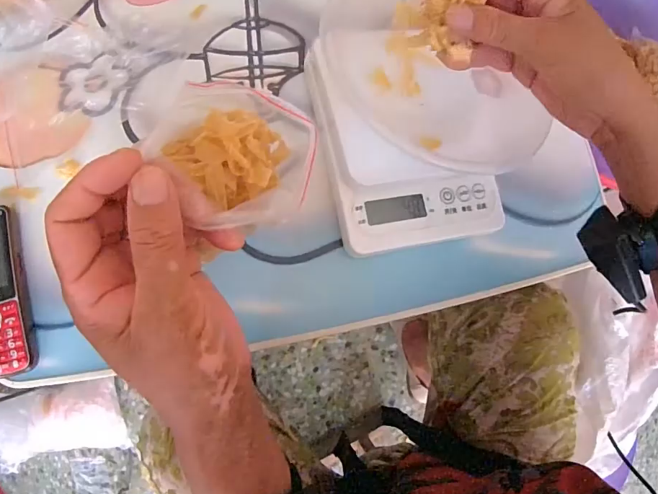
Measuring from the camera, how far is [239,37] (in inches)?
13.48

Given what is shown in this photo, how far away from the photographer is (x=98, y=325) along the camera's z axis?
167 millimetres

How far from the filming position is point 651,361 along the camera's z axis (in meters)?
0.513

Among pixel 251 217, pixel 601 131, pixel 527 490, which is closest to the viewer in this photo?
pixel 251 217

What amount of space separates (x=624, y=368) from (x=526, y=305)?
5.59 inches

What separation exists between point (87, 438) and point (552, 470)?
0.689 metres

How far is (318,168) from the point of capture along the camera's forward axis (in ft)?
1.087

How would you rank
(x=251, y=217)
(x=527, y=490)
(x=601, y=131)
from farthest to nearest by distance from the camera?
(x=527, y=490), (x=601, y=131), (x=251, y=217)

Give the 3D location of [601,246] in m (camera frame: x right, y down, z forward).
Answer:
(0.176, -0.001, 0.247)

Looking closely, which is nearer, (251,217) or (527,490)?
(251,217)

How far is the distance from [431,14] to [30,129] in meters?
0.307

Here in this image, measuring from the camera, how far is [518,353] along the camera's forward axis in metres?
0.387

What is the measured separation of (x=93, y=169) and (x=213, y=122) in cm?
7.2

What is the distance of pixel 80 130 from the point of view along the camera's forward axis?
0.966 feet

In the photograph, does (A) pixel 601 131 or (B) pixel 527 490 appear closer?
(A) pixel 601 131

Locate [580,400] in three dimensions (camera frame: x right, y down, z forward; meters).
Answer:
(0.270, 0.161, 0.397)

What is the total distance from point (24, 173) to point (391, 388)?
757mm

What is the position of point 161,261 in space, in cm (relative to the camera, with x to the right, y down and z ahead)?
(-6.5, 0.5, 16.4)

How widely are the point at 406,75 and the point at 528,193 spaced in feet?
0.542

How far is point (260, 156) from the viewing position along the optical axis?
0.223 meters

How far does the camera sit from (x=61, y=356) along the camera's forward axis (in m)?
0.275

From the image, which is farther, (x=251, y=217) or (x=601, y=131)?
(x=601, y=131)

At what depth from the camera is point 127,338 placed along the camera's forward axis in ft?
0.552
